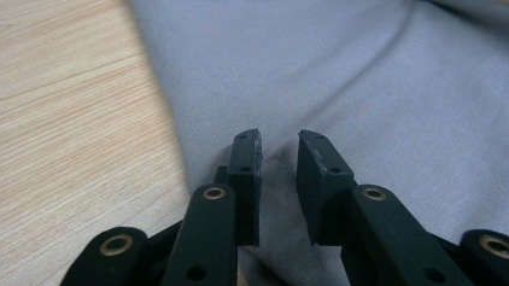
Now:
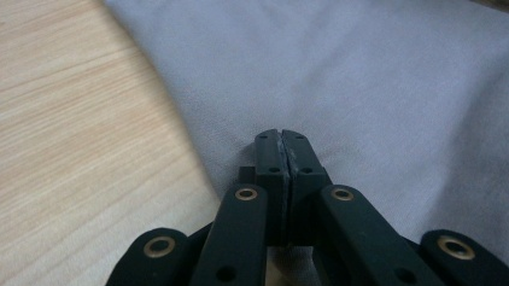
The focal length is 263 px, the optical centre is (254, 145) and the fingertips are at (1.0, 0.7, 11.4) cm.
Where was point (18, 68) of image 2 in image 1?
[26, 73]
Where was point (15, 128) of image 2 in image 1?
[21, 138]
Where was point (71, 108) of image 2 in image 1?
[80, 117]
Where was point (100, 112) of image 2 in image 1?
[110, 124]
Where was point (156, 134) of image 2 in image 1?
[167, 149]
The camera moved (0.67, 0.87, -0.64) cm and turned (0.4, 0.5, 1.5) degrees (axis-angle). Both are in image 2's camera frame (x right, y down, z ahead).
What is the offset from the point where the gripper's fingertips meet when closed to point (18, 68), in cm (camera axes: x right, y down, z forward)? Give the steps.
Match in image 1: (26, 73)
Lens distortion: small
Corrected for the turn = (26, 73) rotated by (-0.4, -0.5, -1.5) degrees = (21, 80)
Shift in y = 80 − 68 = 12 px
Pixels from centre = 80 − 145 = -65 px
Depth = (focal length × move down − pixels from centre × move ahead) ÷ shift = (263 × 0.87 − (-65) × (-0.64)) ÷ 12 = (228.81 − 41.6) ÷ 12 = 187.21 ÷ 12 = 15.6 cm
Right of the camera ≈ -14.2 cm
Down from the camera ≈ -4.6 cm
Offset = (right, down, depth) − fingertips = (-14.2, -4.6, 15.6) − (1.0, 0.7, 11.4) = (-15.2, -5.3, 4.2) cm
Would the fingertips close on that exact spot? no
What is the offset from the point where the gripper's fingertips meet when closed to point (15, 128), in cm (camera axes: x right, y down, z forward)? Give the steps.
Match in image 1: (21, 138)
Lens distortion: small
Corrected for the turn = (21, 138) rotated by (-0.4, -0.5, -1.5) degrees = (17, 146)
Shift in y = 146 − 128 = 18 px
Pixels from centre = 146 − 145 = 1 px
Depth = (focal length × move down − pixels from centre × move ahead) ÷ shift = (263 × 0.87 − 1 × (-0.64)) ÷ 18 = (228.81 − (-0.64)) ÷ 18 = 229.45 ÷ 18 = 12.7 cm
Right of the camera ≈ -11.7 cm
Down from the camera ≈ -0.8 cm
Offset = (right, down, depth) − fingertips = (-11.7, -0.8, 12.7) − (1.0, 0.7, 11.4) = (-12.7, -1.5, 1.3) cm
Would the fingertips close on that exact spot? no
